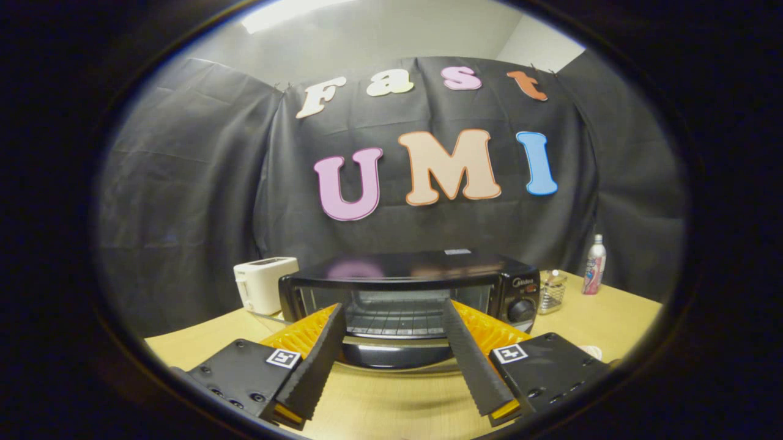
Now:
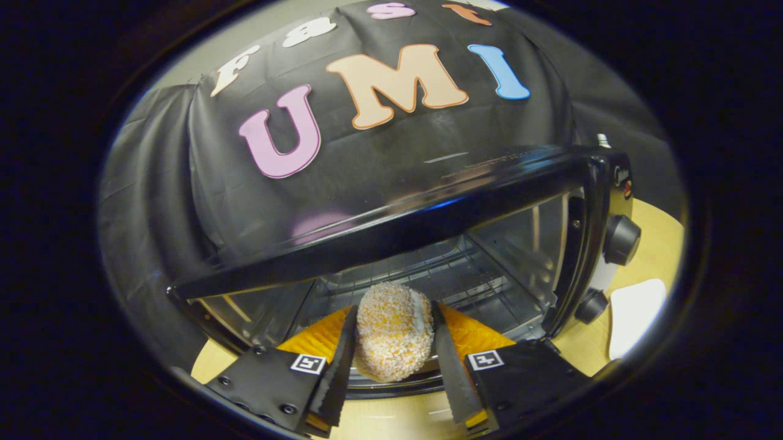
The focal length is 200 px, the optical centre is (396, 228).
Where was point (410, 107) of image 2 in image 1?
[452, 195]
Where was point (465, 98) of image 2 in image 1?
[498, 191]
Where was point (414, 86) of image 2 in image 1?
[460, 175]
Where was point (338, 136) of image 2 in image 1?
[392, 203]
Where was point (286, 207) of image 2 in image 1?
[332, 243]
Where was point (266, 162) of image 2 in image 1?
[329, 202]
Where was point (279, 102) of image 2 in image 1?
[354, 156]
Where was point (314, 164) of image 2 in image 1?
[366, 219]
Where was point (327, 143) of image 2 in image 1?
[382, 206]
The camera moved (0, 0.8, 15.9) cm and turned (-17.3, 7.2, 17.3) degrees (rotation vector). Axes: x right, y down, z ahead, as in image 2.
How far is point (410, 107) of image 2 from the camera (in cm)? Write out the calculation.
Match in image 1: (452, 195)
Lens distortion: too large to triangulate
Depth ~ 44.5 cm
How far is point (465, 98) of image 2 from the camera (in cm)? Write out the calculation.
Match in image 1: (498, 191)
Lens distortion: too large to triangulate
Depth ~ 43.2 cm
